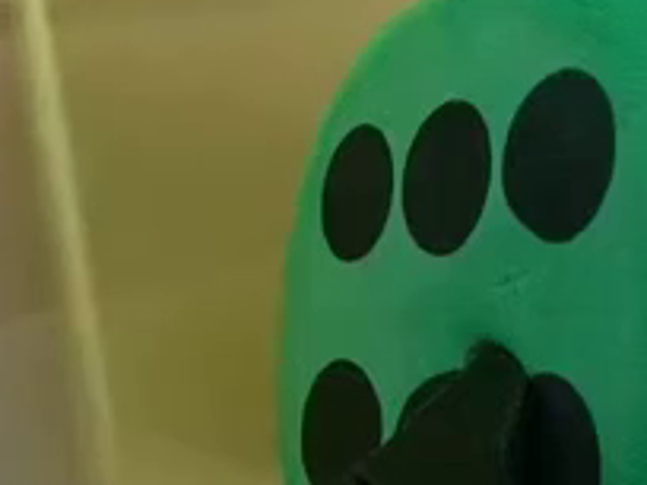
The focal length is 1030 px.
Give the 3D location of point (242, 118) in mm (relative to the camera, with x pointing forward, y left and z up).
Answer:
(186, 13, 21)

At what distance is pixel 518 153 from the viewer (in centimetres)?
9.8

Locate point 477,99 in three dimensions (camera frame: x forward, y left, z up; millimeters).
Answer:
(103, -16, 14)

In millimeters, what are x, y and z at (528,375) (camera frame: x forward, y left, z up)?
(97, -19, -13)

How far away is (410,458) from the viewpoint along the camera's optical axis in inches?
3.11

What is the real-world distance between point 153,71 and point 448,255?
0.091 m

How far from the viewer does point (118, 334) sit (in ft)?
0.586

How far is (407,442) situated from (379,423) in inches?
1.18

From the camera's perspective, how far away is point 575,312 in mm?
92

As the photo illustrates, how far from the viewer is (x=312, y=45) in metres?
0.190

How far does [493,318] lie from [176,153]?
0.311 feet

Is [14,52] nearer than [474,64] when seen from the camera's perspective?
No

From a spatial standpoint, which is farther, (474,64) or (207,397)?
(207,397)

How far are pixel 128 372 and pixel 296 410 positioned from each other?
2.27 inches

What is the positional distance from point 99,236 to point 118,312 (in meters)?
0.013

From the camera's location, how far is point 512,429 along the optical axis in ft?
0.279

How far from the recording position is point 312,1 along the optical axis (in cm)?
19.0

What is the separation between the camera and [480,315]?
3.95 inches

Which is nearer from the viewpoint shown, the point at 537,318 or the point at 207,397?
the point at 537,318

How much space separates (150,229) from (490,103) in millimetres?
90

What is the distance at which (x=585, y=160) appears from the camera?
0.093m
